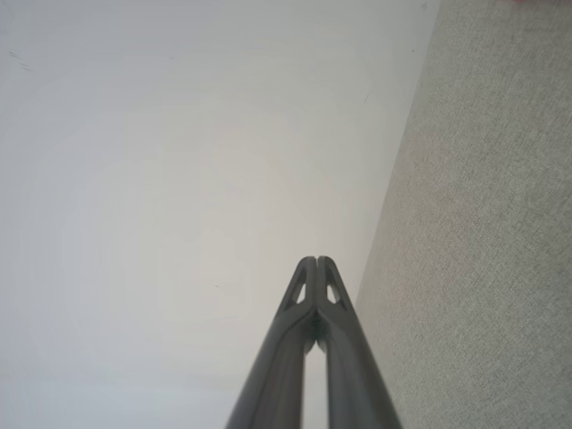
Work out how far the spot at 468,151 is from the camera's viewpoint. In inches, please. I'd estimate 8.0 in.
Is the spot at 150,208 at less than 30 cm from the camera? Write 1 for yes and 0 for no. 0
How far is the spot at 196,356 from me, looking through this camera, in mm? Depth: 833 mm.
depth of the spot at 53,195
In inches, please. Its depth is about 23.6 in.
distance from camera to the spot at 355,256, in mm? Depth: 652 mm.
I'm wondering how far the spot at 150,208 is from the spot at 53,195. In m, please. Around 0.175 m.
